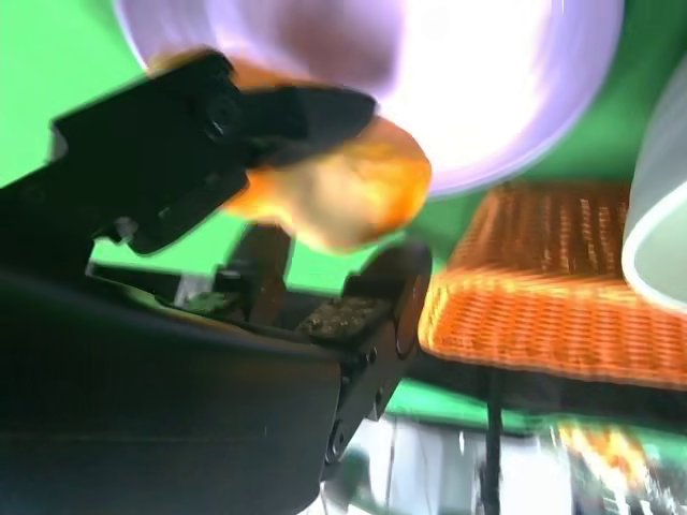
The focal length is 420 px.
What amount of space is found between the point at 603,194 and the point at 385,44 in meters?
0.173

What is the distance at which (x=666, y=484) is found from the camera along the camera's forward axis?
0.752m

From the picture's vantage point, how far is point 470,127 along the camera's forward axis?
0.221 m

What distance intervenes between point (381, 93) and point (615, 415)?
2.720ft

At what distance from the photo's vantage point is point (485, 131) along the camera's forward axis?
0.730ft

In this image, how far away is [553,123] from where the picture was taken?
0.688ft

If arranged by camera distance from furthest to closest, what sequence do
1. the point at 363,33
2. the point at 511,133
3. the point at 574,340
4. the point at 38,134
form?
the point at 574,340 > the point at 38,134 > the point at 511,133 > the point at 363,33

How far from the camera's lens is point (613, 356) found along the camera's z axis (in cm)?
36.0

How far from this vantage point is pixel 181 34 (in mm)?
188

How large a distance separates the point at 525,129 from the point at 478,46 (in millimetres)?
58

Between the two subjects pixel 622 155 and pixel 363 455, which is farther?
pixel 363 455

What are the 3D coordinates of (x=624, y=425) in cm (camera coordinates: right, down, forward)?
(50.9, 31.3, 76.3)

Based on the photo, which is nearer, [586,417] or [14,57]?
[14,57]

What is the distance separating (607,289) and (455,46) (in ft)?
0.445

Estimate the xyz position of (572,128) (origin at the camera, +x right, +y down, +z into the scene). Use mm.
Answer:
(121, -70, 225)

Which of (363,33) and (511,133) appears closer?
(363,33)

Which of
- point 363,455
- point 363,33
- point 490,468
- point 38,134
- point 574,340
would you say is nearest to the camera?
point 363,33

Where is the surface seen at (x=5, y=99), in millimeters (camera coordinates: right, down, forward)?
(-219, -100, 263)

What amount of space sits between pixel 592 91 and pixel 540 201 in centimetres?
8.3

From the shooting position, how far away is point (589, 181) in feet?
0.866

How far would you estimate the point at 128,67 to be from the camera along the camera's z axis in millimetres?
224

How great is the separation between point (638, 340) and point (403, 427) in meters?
1.439

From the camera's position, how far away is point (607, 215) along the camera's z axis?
251mm
